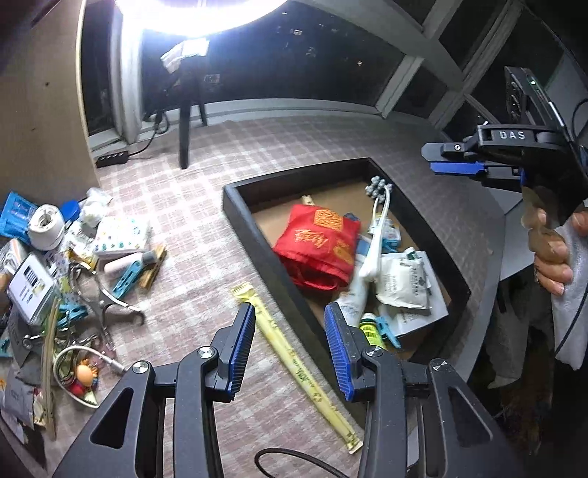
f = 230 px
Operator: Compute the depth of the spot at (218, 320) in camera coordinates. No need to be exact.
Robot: 9 in
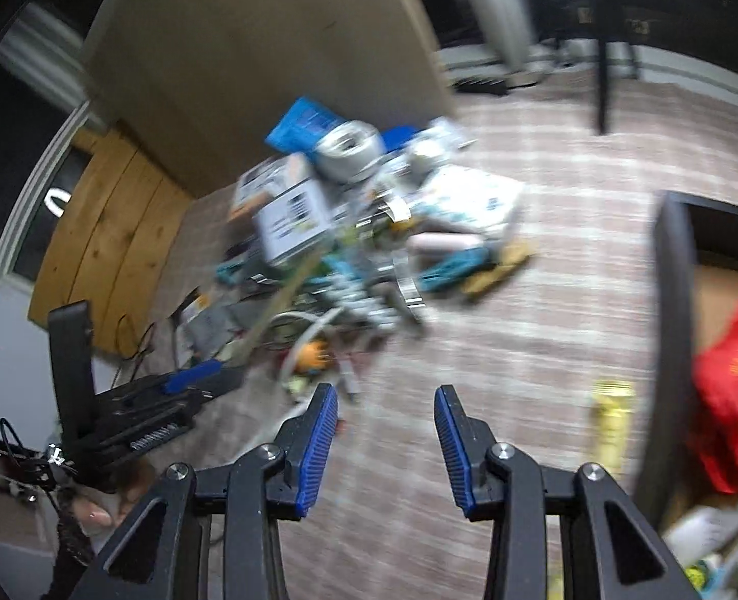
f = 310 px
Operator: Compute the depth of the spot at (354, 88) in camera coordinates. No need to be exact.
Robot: 11 in
